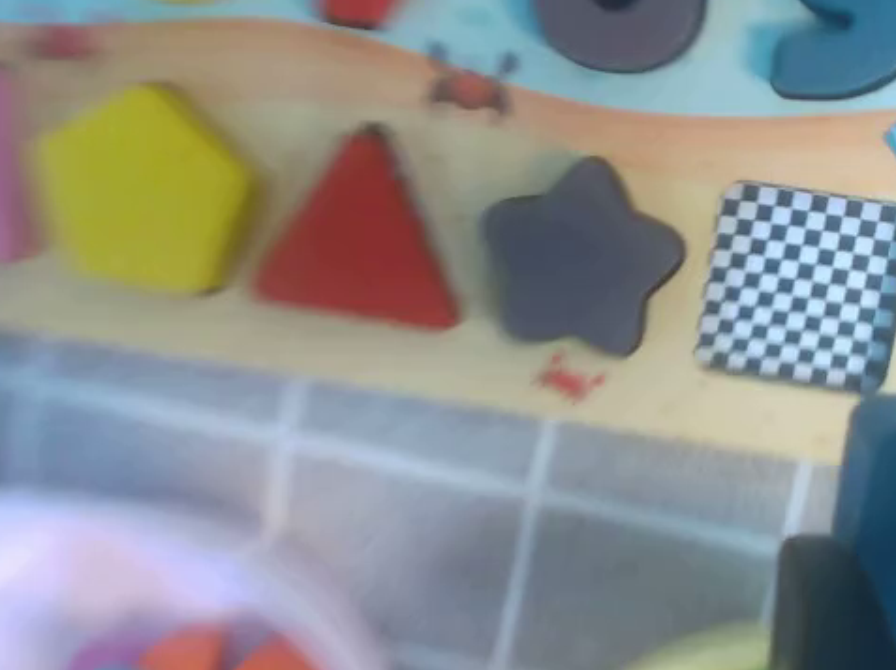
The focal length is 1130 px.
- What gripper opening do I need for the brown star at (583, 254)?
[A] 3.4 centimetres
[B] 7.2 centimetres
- A
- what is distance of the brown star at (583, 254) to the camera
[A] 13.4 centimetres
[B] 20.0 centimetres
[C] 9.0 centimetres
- B
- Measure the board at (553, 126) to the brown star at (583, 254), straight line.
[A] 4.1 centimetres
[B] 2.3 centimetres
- B
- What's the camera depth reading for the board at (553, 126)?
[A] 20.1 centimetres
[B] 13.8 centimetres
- A
